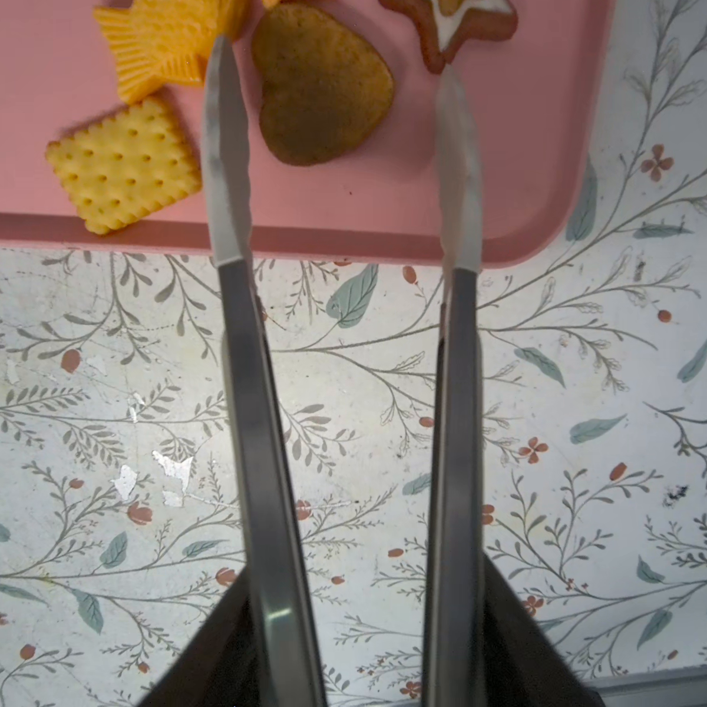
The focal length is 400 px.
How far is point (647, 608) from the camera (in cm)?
25.8
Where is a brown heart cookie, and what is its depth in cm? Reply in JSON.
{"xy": [322, 92], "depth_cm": 14.2}
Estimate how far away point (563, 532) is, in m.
0.232
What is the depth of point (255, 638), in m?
0.062
